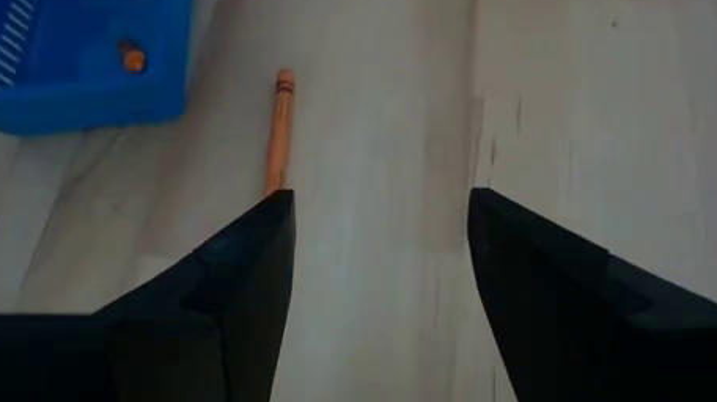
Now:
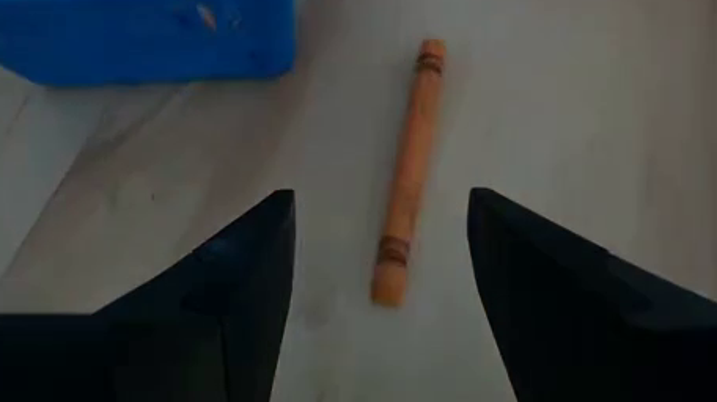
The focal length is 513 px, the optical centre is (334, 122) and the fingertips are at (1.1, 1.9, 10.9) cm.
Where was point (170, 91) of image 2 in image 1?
[115, 134]
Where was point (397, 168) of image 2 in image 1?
[267, 162]
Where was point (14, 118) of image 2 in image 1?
[9, 165]
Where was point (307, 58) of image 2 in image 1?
[202, 96]
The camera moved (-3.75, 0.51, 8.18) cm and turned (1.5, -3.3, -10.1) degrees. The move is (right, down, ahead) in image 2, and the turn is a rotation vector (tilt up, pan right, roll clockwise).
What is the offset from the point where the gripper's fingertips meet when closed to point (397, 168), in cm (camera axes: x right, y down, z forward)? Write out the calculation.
Match in image 1: (267, 162)
Lens distortion: small
Corrected for the turn = (267, 162) rotated by (-1.5, 3.3, 10.1) degrees = (289, 165)
Parallax in x = 289 - 397 = -108 px
Pixels from centre = 289 - 334 = -45 px
Depth = (focal length × move right - pixels from centre × move ahead) / parallax = (513 × (-3.75) - (-45) × 8.18) / (-108) = (-1923.75 - (-368.1)) / (-108) = -1555.65 / (-108) = 14.4 cm
Right of the camera = (x - centre x) × depth / focal length = (397 - 334) × 14.4 / 513 = 1.8 cm
Down from the camera = (y - centre y) × depth / focal length = (168 - 122) × 14.4 / 513 = 1.3 cm
Offset = (right, down, depth) - fingertips = (1.8, 1.3, 14.4) - (1.1, 1.9, 10.9) = (0.7, -0.6, 3.5) cm
Is that point where the fingertips would close? no
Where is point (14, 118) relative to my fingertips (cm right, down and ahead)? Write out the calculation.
Match in image 1: (9, 165)
Lens distortion: small, but the shift is too small to rely on once the turn is undone
Depth ≈ 16.8 cm
Right of the camera = (x - centre x) × depth / focal length = (14 - 334) × 16.8 / 513 = -10.5 cm
Down from the camera = (y - centre y) × depth / focal length = (118 - 122) × 16.8 / 513 = -0.1 cm
Offset = (right, down, depth) - fingertips = (-10.5, -0.1, 16.8) - (1.1, 1.9, 10.9) = (-11.6, -2.0, 5.9) cm
Is that point where the fingertips would close? no
